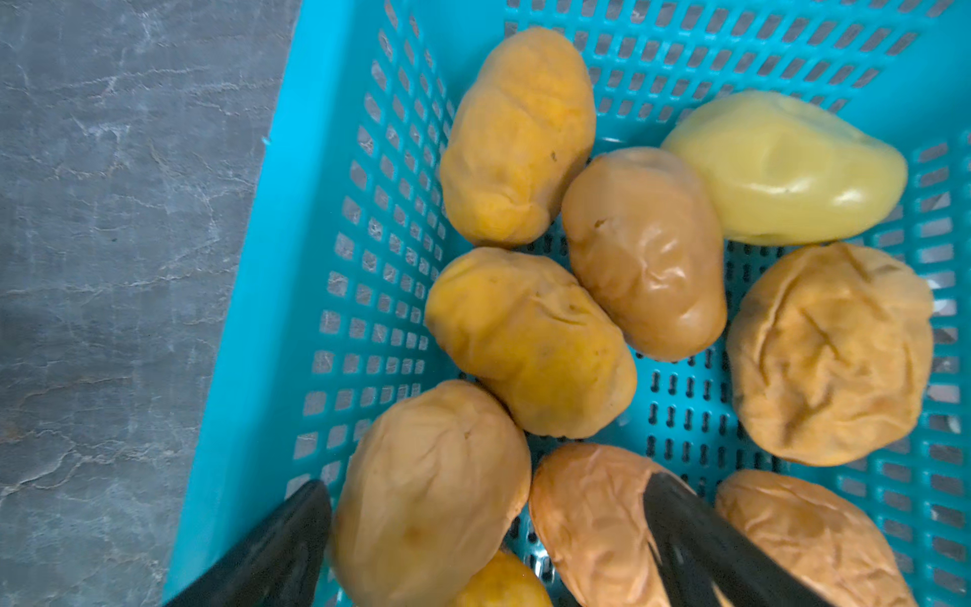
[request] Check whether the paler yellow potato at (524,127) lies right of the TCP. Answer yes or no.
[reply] Yes.
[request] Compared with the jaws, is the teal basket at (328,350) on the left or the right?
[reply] Left.
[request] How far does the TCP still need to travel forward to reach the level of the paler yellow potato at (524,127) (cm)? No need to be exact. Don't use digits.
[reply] Nine centimetres.
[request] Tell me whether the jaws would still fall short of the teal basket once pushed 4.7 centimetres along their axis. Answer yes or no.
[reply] No.
